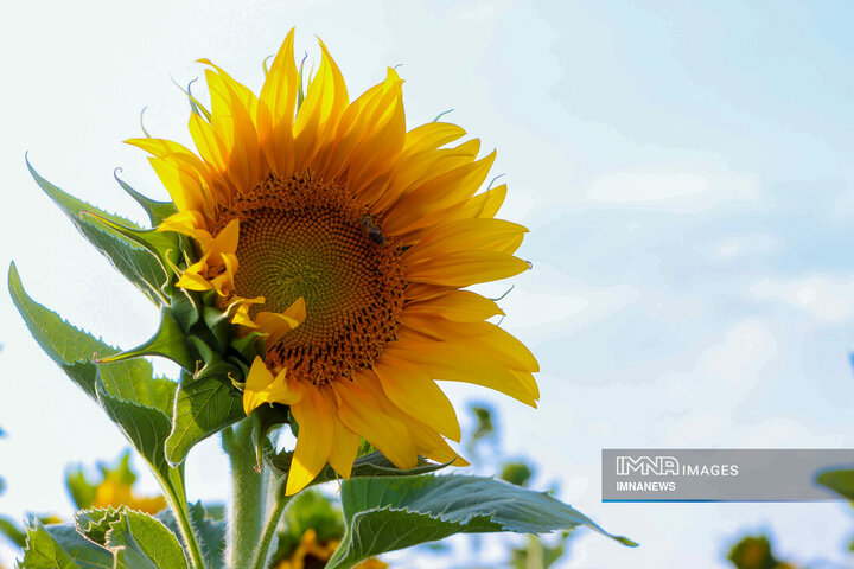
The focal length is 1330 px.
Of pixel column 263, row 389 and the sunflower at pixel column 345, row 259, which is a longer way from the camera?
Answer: sunflower at pixel column 345, row 259
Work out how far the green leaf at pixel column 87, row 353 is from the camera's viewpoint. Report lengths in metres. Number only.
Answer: 0.567
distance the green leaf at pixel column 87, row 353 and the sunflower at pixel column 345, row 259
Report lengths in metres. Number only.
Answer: 0.123
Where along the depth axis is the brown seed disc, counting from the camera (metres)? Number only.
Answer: 0.604
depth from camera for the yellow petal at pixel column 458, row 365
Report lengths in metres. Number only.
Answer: 0.570
